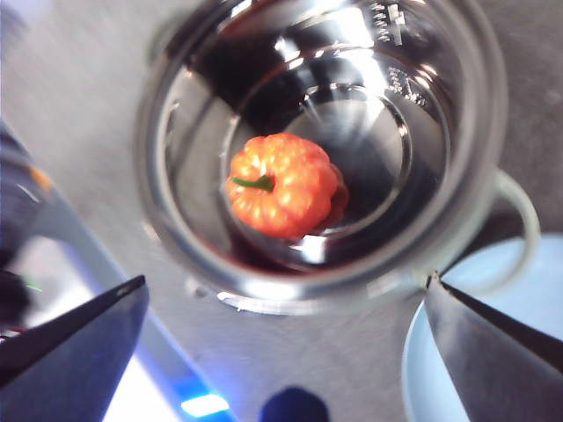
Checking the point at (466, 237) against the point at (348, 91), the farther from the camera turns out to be the point at (348, 91).
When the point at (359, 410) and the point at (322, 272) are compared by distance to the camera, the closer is the point at (322, 272).
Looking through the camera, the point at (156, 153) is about 284 mm away.
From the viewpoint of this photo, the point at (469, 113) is 215 mm away.
